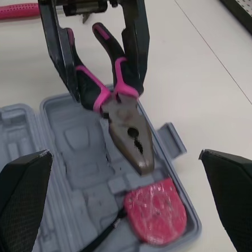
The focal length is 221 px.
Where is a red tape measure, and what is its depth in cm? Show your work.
Pixel: (155, 212)
Opposite edges: (130, 225), (182, 203)
Size in the image = sqrt((182 - 130)**2 + (225 - 203)**2) = 56 px
Physical size ~ 5.8 cm
Depth = focal length * physical size / size in the image = 221 * 5.8 / 56 = 22.9 cm
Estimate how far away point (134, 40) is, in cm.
16.1
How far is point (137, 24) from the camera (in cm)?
15.8
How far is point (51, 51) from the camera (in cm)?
15.0
